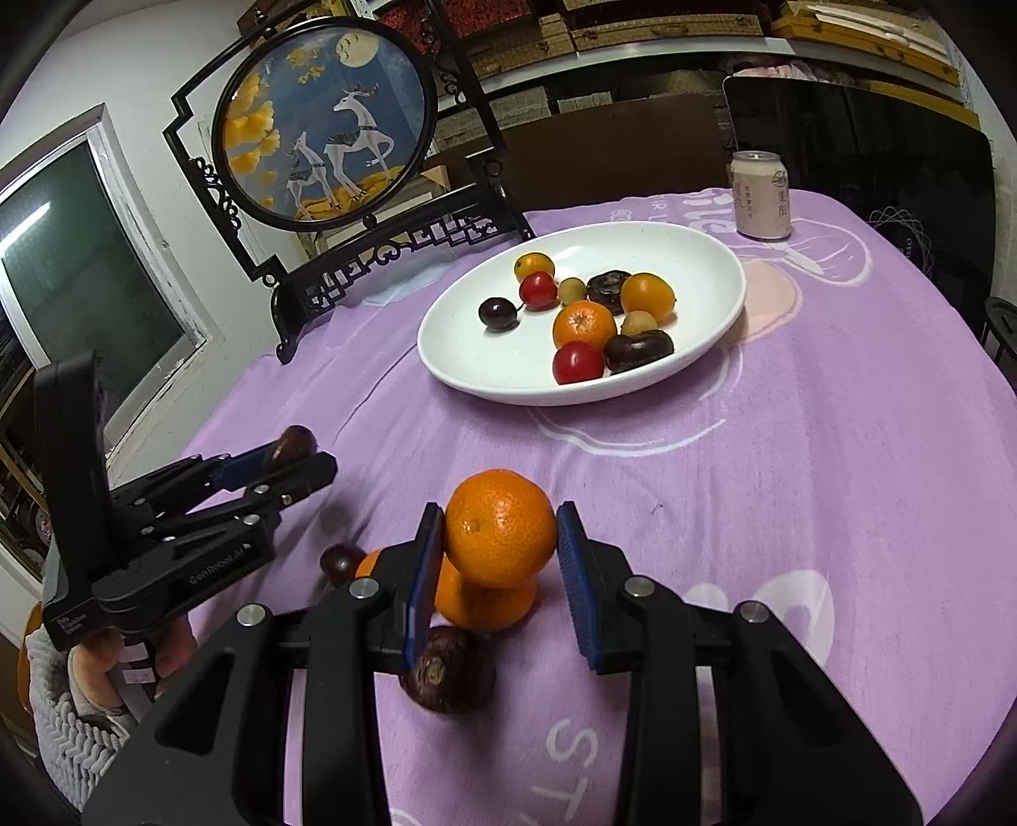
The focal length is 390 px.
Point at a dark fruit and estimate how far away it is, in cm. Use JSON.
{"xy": [450, 678], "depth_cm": 12.7}
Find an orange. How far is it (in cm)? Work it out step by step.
Pixel: (499, 520)
Opposite edges: (500, 469), (500, 588)
Apparent span = 588 - 469 = 119 px
Real span ~ 3.7 cm
Depth = focal length * real span / apparent span = 390 * 3.7 / 119 = 12.1 cm
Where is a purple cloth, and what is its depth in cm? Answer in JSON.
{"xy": [827, 471], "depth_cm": 13.9}
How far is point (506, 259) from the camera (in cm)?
37.5
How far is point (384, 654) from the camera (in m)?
0.061
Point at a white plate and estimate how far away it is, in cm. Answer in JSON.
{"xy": [506, 368], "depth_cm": 27.7}
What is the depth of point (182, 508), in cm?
15.7
